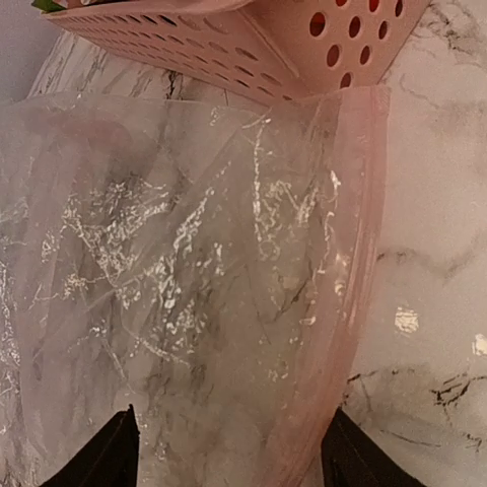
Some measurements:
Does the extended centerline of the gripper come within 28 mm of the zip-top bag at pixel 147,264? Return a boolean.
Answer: false
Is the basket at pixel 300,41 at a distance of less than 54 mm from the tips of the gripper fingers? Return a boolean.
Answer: false
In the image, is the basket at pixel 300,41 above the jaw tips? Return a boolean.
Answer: true
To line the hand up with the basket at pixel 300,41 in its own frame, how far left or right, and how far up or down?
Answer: right by 21 mm, up by 107 mm
